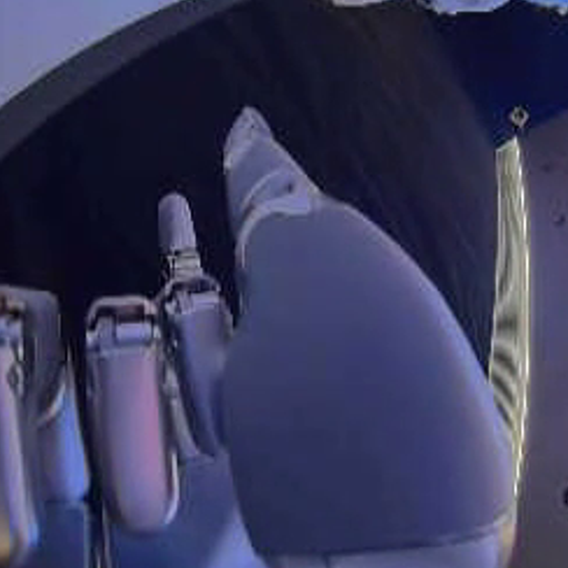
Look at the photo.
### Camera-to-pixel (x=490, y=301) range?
approx. 189.6 cm

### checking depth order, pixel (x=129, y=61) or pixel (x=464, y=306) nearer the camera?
pixel (x=129, y=61)

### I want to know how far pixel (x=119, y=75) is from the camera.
approx. 30.5 cm

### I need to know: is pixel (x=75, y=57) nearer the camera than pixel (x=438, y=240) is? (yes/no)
yes

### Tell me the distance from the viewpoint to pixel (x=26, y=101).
approx. 19.9 cm

